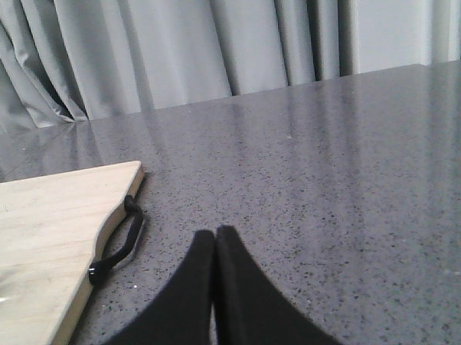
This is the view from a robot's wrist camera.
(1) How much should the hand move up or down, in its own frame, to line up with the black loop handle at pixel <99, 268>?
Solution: For the arm to point straight at the black loop handle at pixel <99, 268>, its up/down shift in gripper coordinates is 10 centimetres down.
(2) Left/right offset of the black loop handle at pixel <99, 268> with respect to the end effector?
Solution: Roughly 8 centimetres to the left for the black loop handle at pixel <99, 268>.
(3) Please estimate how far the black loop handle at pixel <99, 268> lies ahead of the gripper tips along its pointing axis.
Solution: About 12 centimetres along the axis.
